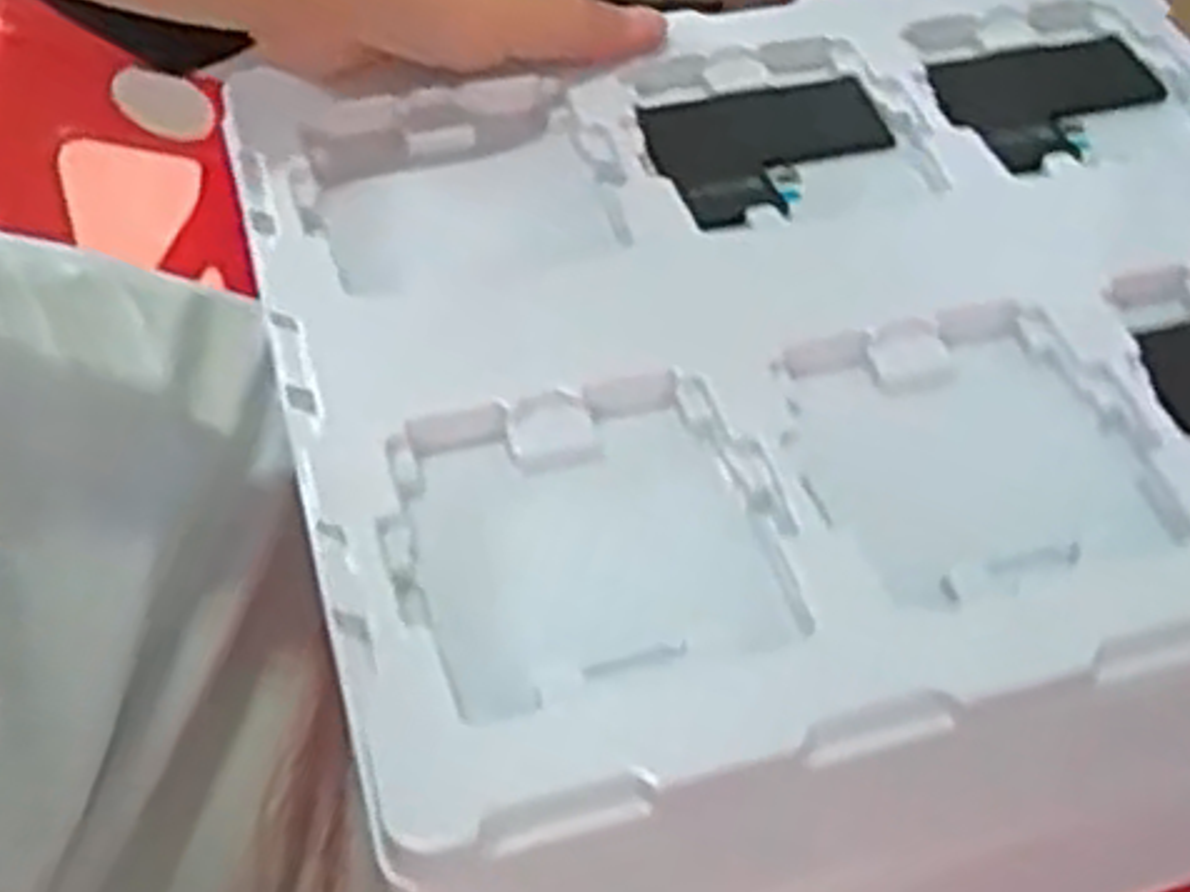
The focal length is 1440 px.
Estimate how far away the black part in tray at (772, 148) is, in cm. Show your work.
Edges: (654, 171), (892, 130)
Actual span ≈ 7.5 cm
Apparent span = √((892 - 654)² + (171 - 130)²) = 242 px
Distance = focal length · actual span / apparent span = 1440 · 7.5 / 242 = 44.6 cm
